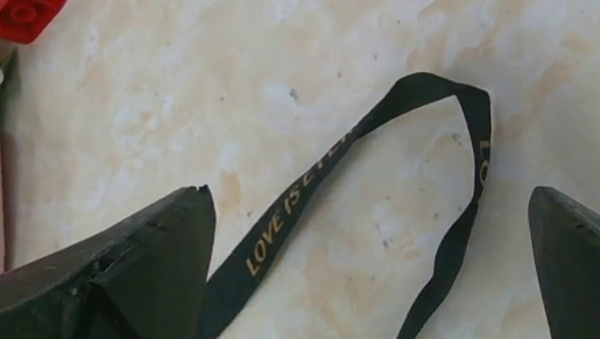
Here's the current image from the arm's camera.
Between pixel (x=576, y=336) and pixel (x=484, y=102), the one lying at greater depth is pixel (x=484, y=102).
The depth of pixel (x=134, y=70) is 0.346 m.
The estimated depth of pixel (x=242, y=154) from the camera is 0.294 m.
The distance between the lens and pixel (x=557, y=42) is 0.209 m.
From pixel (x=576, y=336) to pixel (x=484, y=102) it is 0.127 m.
